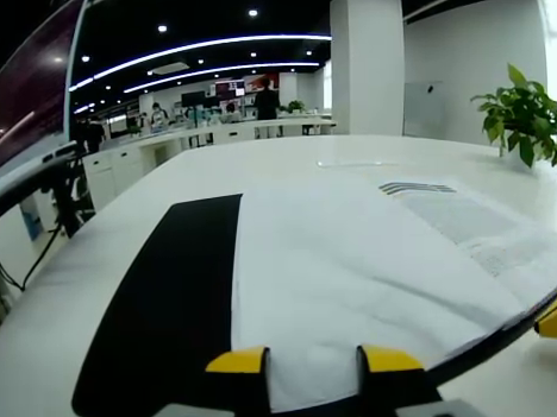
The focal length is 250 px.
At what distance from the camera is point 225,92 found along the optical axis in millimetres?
4636

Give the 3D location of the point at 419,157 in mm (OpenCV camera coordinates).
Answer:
(370, -147, 586)

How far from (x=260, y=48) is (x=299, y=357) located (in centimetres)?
676.8

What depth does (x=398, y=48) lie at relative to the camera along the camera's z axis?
231.3 cm

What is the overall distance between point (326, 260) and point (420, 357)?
0.10 metres

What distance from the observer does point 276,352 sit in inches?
4.56

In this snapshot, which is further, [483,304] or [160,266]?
[160,266]

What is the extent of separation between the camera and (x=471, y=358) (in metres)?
0.09

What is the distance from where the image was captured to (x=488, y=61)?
5.456ft

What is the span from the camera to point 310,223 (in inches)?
9.79

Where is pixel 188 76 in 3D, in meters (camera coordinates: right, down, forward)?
(-2.468, -3.517, 5.705)

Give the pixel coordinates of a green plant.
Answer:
(525, 117)

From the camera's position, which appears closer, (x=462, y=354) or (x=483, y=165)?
(x=462, y=354)

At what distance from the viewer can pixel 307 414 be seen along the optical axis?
0.271 feet

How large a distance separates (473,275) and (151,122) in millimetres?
6291

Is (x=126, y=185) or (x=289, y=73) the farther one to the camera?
(x=289, y=73)

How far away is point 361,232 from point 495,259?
12.7 centimetres

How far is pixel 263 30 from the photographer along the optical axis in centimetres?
414.3
